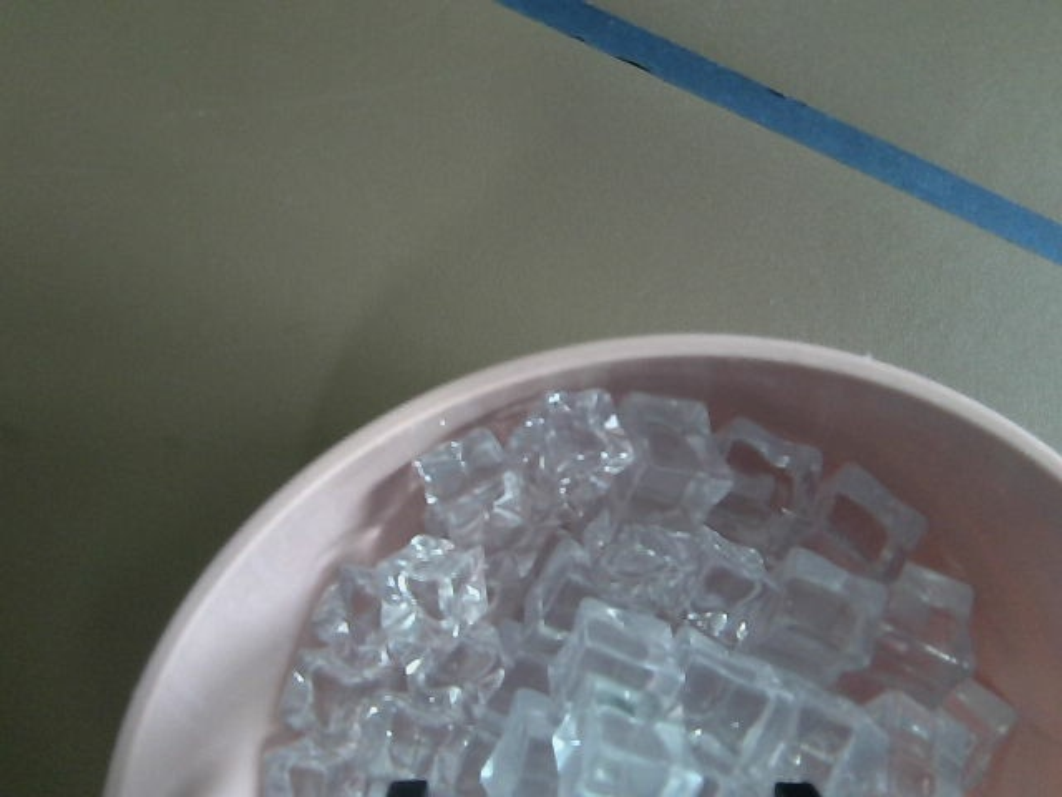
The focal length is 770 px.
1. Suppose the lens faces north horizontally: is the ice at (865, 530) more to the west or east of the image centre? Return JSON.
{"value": "east"}
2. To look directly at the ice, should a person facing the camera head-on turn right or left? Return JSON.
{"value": "left"}
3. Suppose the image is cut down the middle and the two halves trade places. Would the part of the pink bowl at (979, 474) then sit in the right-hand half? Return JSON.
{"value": "no"}
